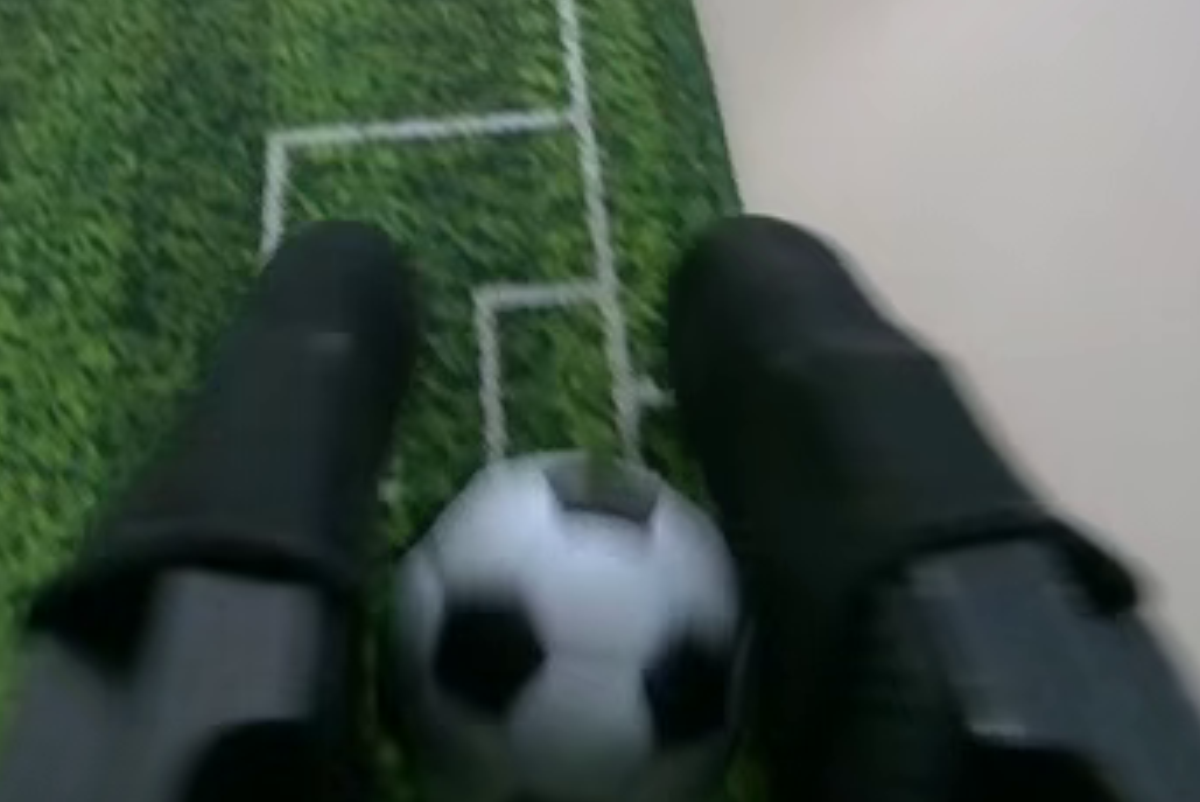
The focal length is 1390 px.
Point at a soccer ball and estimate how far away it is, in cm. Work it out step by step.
Pixel: (565, 621)
Opposite edges: (393, 658), (739, 658)
Span in the image = 739 - 393 = 346 px
Physical span ≈ 2.0 cm
Depth = focal length · physical span / span in the image = 1390 · 2.0 / 346 = 8.0 cm
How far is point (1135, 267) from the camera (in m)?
0.12
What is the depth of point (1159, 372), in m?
0.11
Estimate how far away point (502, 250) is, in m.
0.13
